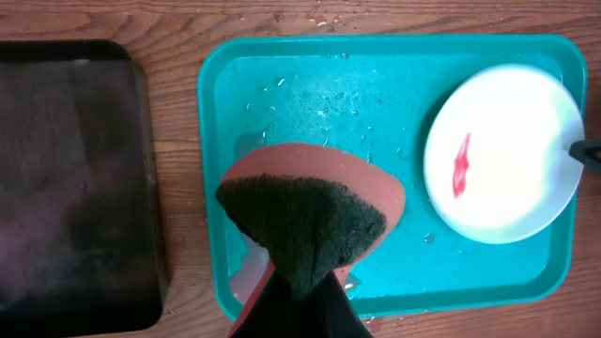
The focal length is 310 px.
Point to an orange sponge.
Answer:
(305,216)

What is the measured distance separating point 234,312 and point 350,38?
1.015 ft

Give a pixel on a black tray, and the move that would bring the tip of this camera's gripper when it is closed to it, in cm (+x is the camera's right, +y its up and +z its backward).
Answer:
(65, 178), offset (-23.6, 2.5, -20.8)

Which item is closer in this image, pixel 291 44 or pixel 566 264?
pixel 291 44

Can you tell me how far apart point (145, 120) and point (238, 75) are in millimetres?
102

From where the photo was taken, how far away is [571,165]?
344 mm

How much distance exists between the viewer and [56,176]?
0.301 m

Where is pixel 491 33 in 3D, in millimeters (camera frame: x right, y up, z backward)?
(207, 149, -328)

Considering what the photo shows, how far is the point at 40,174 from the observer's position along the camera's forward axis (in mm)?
300

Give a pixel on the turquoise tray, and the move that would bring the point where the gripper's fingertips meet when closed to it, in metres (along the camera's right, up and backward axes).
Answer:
(328, 84), offset (0.029, 0.122, -0.221)

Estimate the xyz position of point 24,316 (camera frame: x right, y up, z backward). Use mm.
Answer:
(-289, -154, -317)

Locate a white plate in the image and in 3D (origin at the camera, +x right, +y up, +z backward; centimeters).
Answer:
[503, 154], at (22.8, 1.7, -34.1)

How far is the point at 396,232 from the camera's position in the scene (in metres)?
0.346

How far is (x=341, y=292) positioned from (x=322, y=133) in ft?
0.847

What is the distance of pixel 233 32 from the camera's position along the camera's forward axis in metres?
0.304

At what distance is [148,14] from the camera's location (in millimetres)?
294

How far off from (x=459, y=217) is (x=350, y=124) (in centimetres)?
16.4

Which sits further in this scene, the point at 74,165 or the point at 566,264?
the point at 566,264

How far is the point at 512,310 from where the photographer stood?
0.378m

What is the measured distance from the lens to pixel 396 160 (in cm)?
33.4

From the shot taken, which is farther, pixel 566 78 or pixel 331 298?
pixel 566 78
